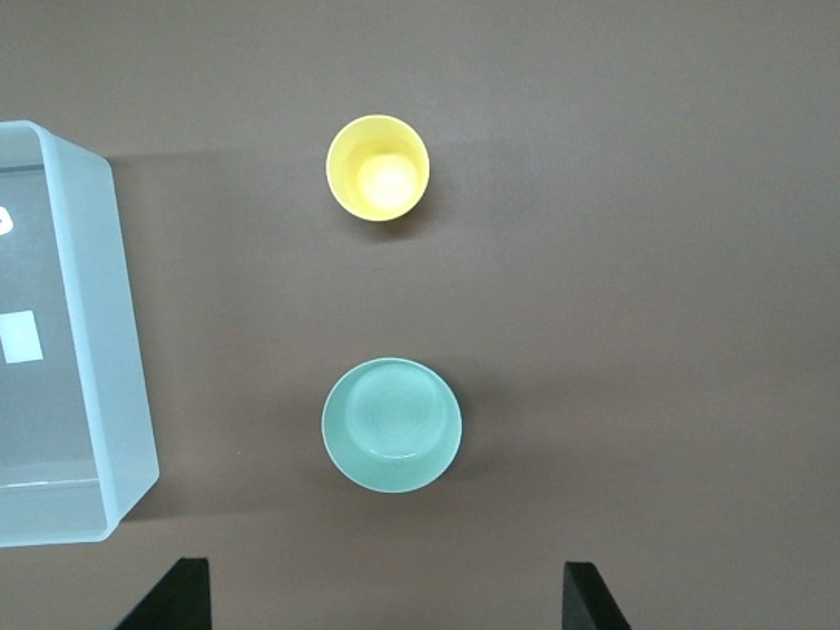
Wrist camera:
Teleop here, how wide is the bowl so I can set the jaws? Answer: 12.3 cm
